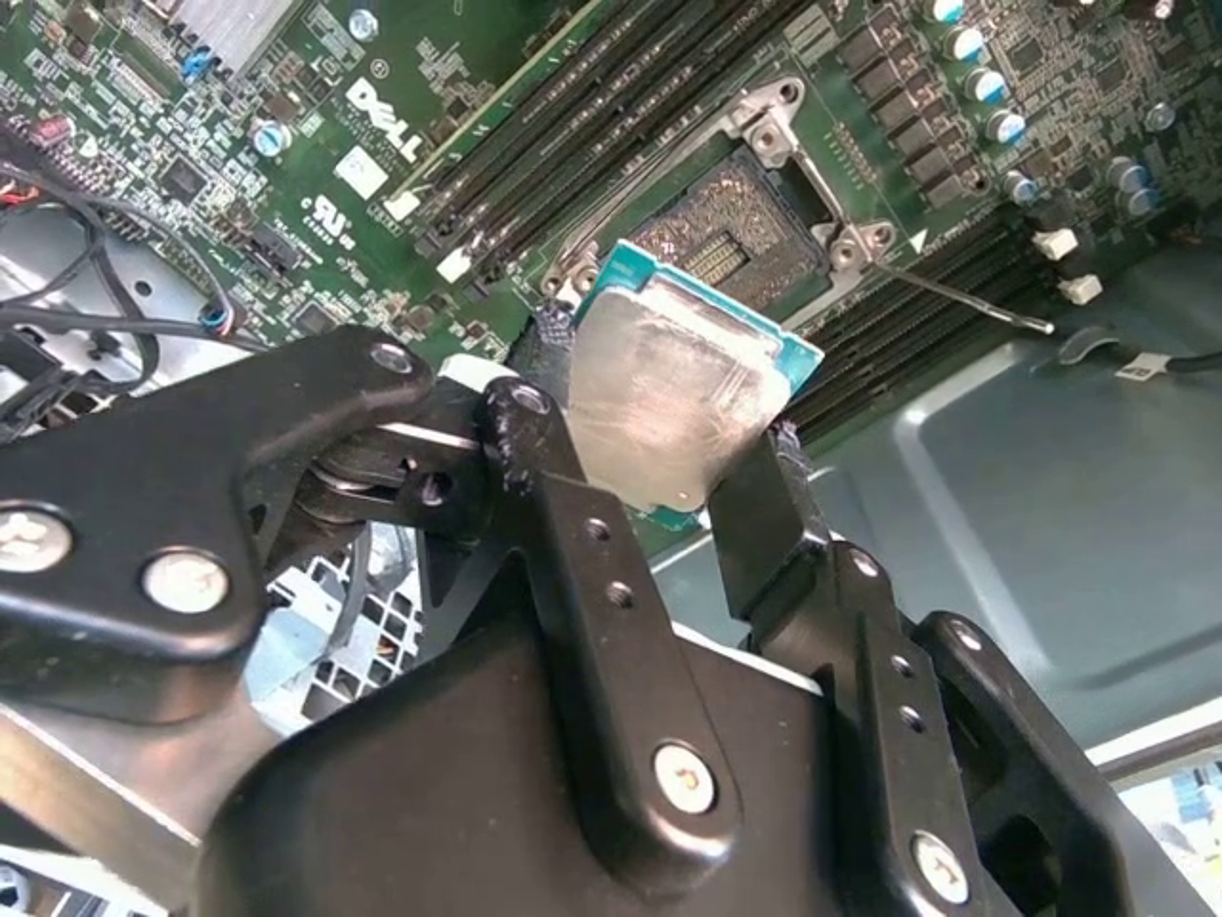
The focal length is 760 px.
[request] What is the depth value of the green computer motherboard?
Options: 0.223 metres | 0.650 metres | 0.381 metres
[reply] 0.223 metres
